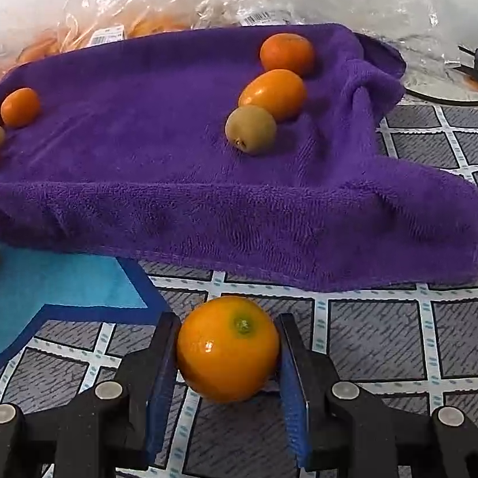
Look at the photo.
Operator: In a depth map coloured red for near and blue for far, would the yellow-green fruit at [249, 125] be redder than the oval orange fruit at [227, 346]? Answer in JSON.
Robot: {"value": "no"}
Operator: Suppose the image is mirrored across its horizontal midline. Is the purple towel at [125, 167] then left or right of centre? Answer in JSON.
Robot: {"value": "left"}
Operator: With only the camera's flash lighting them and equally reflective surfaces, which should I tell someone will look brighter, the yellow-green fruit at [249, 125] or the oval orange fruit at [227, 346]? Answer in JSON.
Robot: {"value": "the oval orange fruit"}
